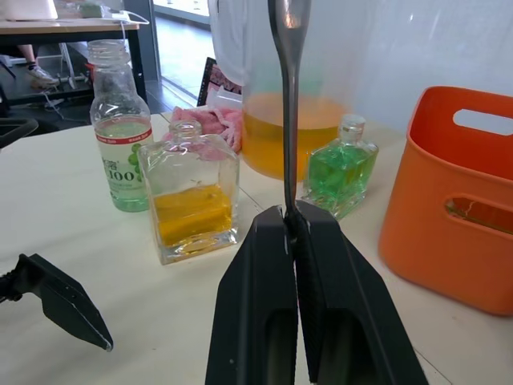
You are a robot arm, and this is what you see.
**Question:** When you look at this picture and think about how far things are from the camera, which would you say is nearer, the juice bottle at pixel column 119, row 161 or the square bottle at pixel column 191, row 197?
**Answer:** The square bottle

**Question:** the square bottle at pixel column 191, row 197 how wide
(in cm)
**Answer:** 9.0 centimeters

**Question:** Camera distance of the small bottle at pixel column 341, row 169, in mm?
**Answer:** 385 millimeters

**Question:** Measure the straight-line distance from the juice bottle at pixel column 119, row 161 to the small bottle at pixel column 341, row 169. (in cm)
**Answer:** 26.7 centimeters

